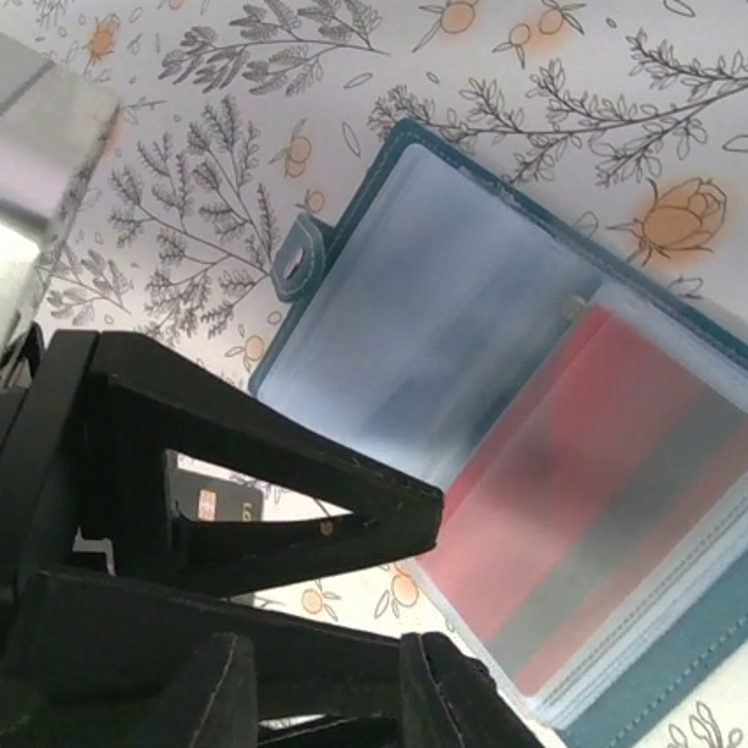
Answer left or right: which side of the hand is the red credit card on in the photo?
right
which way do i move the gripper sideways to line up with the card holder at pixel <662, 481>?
right
